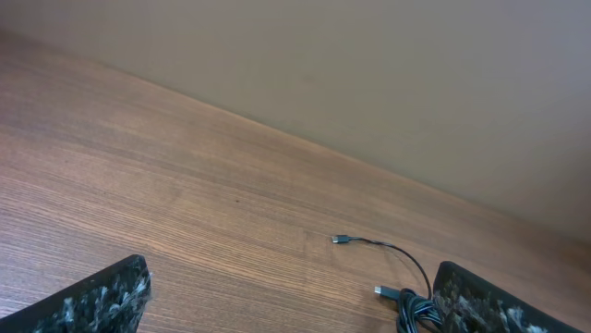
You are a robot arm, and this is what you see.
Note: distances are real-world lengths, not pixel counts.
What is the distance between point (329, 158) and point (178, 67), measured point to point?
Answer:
34.2 cm
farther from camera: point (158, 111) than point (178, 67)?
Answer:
No
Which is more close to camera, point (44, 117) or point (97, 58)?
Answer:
Point (44, 117)
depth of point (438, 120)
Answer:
62.4 cm
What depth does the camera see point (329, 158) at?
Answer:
60.0 cm
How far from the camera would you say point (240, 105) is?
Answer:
61.2 cm
